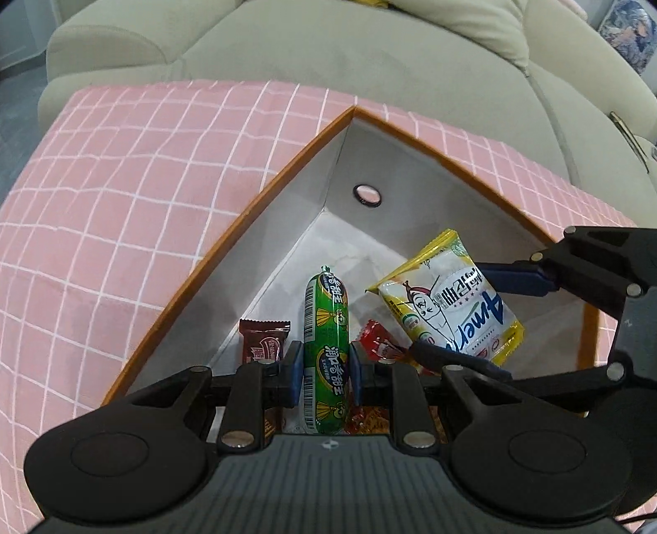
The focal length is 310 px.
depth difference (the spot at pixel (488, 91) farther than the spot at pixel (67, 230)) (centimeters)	22.9
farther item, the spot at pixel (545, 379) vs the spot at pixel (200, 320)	spot at pixel (200, 320)
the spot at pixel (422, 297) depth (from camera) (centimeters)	15.4
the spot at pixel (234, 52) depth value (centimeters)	37.2
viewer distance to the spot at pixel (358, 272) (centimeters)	24.9
